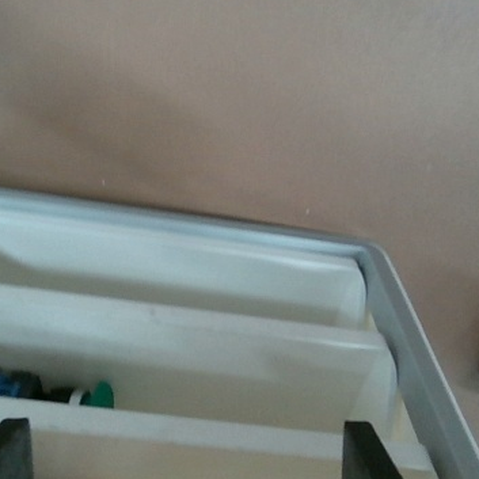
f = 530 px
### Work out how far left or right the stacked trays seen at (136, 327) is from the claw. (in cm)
left: 3.1

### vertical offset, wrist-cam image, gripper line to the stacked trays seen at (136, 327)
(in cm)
up: 1.7

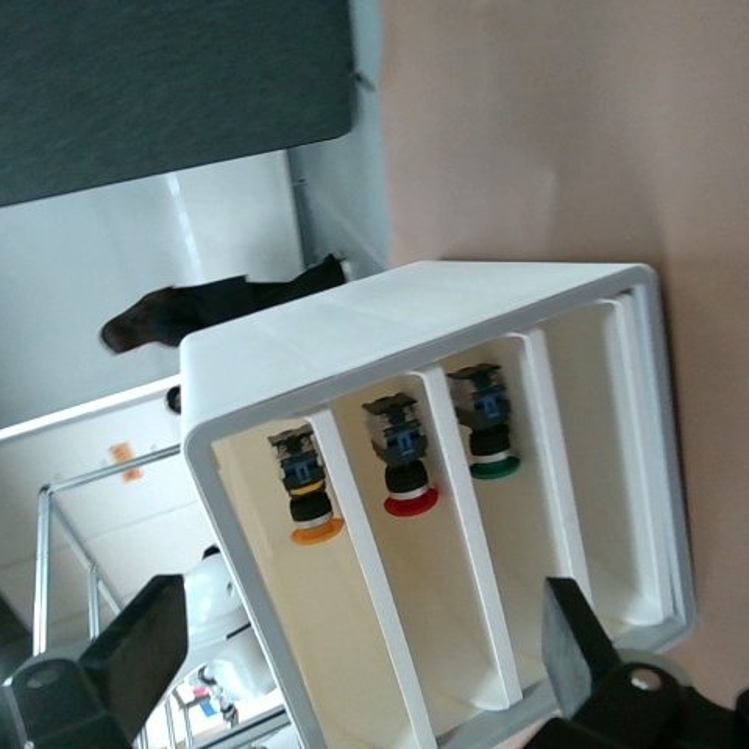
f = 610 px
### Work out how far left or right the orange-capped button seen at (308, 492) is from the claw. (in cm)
left: 5.4

